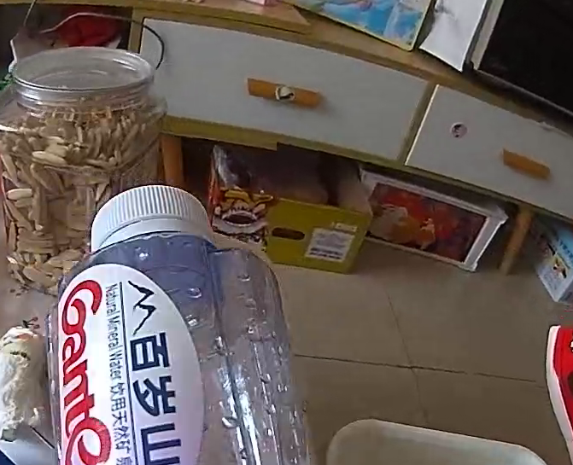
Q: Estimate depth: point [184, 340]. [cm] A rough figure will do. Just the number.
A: 9
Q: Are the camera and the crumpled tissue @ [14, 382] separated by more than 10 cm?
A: Yes
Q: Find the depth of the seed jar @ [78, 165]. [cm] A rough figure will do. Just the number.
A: 27
